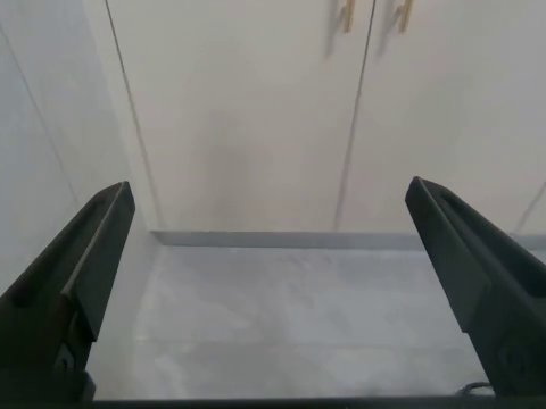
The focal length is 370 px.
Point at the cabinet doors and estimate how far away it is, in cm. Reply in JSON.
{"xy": [246, 102], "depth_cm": 56.3}
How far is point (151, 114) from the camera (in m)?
0.583
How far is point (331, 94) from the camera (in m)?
0.549
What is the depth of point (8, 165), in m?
0.357
